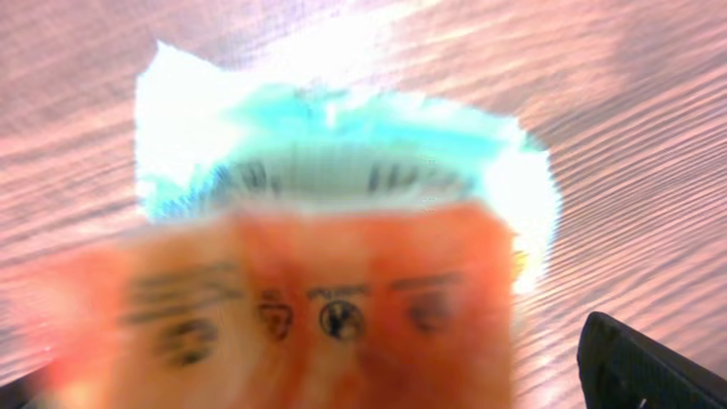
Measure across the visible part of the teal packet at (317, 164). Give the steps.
True size ≈ 19.6 cm
Opposite edges: (138, 129), (558, 212)
Size in pixels = √((558 − 138)² + (212 − 129)²) = 428 px
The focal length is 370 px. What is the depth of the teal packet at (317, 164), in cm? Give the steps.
Distance = focal length × true size ÷ size in pixels = 370 × 19.6 ÷ 428 = 16.9 cm
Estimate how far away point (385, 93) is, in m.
0.166
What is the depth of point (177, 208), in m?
0.160
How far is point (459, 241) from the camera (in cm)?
17.7
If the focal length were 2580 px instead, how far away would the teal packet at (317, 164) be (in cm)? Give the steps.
Distance = focal length × true size ÷ size in pixels = 2580 × 19.6 ÷ 428 = 118.1 cm
